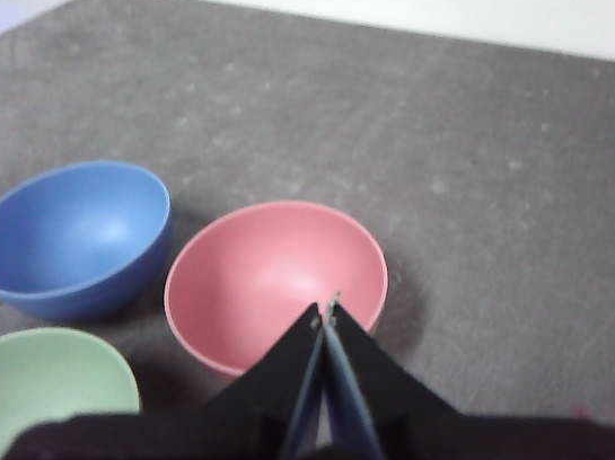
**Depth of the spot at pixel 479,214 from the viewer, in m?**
0.475 m

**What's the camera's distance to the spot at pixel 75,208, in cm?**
46.0 cm

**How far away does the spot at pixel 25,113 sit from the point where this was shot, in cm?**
65.7 cm

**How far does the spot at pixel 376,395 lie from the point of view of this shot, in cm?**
8.5 cm

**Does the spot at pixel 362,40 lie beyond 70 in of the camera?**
No

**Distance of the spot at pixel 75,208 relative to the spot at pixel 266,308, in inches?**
7.8 in

